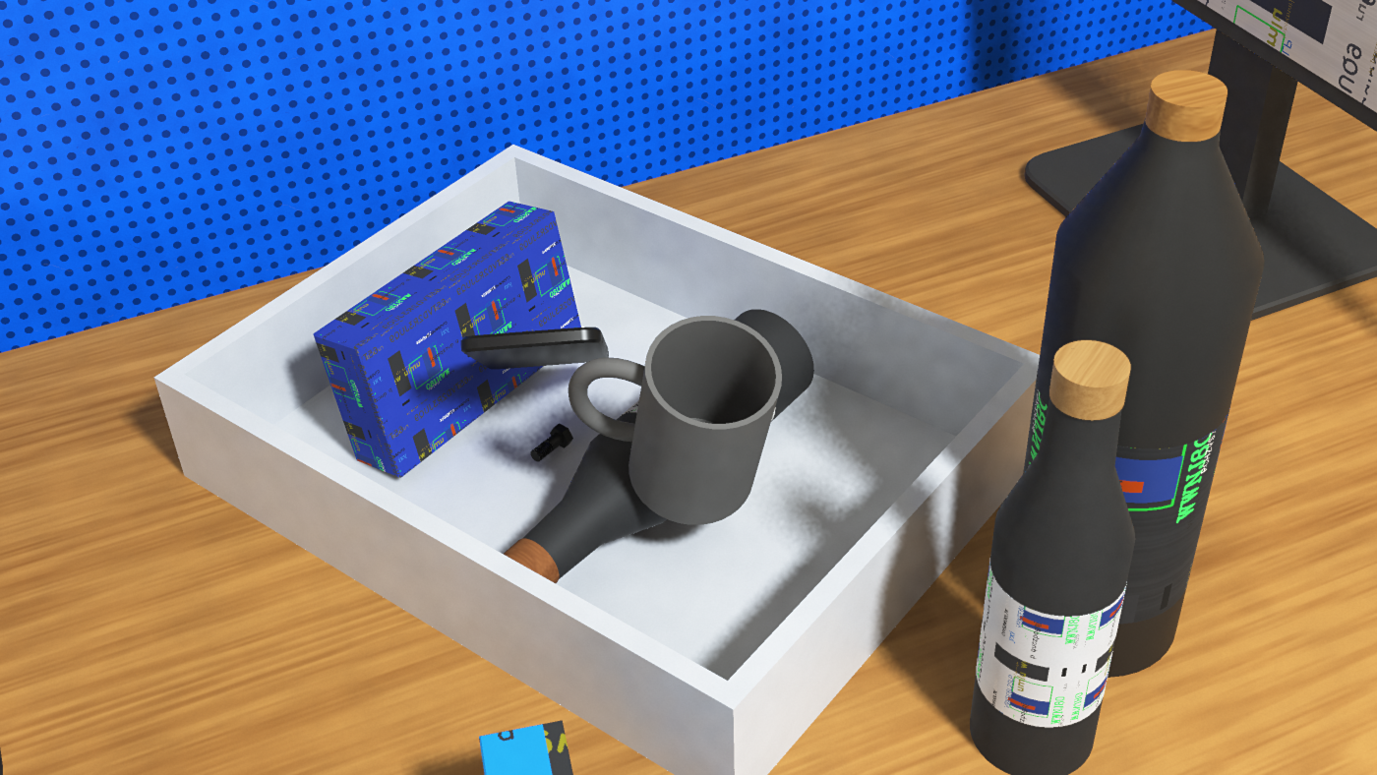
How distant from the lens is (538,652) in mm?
804

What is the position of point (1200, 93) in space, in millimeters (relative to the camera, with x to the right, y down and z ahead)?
(205, -118, 654)

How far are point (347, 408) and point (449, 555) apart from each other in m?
0.16

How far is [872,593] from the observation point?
0.81 m

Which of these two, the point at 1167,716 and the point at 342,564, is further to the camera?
the point at 342,564

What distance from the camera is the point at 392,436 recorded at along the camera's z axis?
926mm

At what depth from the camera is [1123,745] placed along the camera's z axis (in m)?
0.79

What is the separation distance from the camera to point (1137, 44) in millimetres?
1464

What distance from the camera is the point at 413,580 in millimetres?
847

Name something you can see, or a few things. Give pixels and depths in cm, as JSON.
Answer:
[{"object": "phone", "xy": [536, 347], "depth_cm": 83.8}, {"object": "box", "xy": [421, 328], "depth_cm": 92.4}]

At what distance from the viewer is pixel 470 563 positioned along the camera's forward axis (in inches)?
31.43

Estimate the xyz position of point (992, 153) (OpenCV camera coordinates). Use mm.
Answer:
(225, -172, 1205)

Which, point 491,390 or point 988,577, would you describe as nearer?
point 988,577

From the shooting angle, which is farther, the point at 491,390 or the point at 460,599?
the point at 491,390

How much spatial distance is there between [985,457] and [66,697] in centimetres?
49.2

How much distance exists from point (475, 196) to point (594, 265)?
0.09 metres

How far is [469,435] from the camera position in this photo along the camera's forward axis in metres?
0.98

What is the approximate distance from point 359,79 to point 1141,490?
66.7cm
